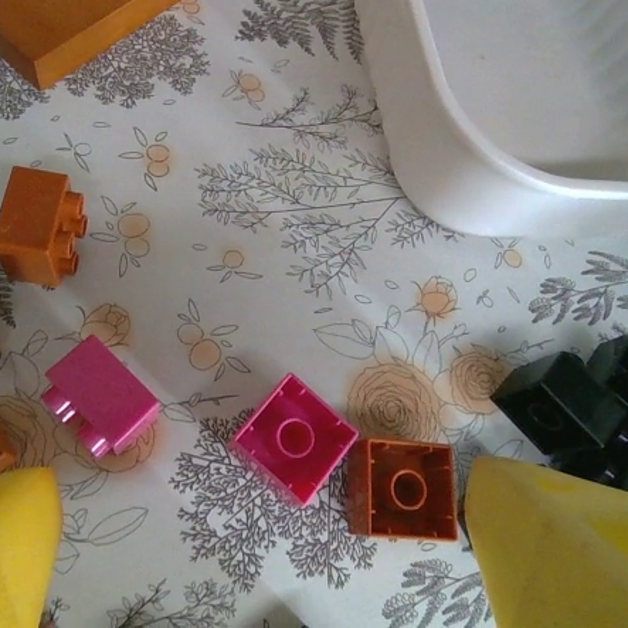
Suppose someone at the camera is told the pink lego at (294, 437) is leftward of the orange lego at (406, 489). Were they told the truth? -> Yes
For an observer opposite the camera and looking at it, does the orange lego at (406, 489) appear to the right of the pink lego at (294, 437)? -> No
